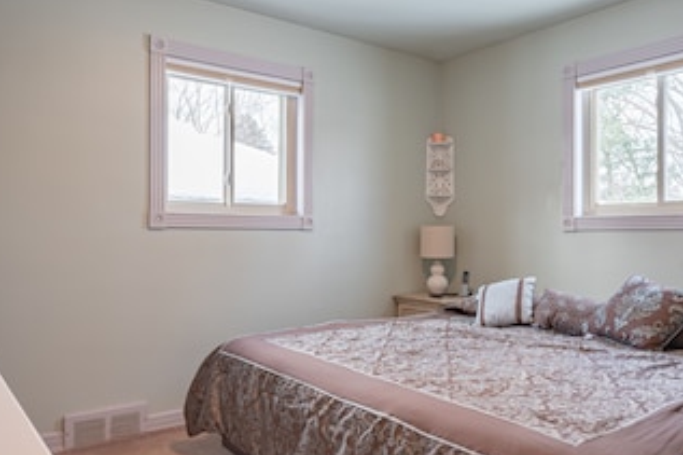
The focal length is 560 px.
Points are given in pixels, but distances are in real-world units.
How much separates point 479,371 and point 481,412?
1.64 ft

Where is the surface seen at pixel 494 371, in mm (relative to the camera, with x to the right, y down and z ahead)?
(587, 550, 2139)

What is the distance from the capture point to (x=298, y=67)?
12.8 ft

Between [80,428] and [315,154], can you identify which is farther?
[315,154]

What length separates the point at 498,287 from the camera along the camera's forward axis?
334 centimetres

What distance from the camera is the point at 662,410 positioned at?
168 centimetres

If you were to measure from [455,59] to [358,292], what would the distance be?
2066 mm

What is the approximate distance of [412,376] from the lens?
2084 mm

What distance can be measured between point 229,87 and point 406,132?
4.96 feet

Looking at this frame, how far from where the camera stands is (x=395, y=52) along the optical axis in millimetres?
4476

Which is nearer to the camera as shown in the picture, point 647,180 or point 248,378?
point 248,378

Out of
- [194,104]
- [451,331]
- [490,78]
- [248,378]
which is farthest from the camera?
[490,78]

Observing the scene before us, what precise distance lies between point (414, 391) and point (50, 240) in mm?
2167

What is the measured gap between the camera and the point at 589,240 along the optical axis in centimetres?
364

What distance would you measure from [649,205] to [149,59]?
10.3 feet

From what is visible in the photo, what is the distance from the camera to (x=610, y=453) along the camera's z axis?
1.35 m

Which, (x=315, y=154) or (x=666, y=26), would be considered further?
(x=315, y=154)

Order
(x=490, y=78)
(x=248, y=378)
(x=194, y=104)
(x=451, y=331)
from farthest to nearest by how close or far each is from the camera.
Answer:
(x=490, y=78) → (x=194, y=104) → (x=451, y=331) → (x=248, y=378)

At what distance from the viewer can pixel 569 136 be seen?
3.72 metres

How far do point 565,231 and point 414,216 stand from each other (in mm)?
1224

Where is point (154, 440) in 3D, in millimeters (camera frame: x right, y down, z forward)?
(-1035, 1185, 3138)

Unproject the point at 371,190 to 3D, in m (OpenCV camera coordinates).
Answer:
(0.24, -0.28, 4.32)

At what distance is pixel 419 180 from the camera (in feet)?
15.1
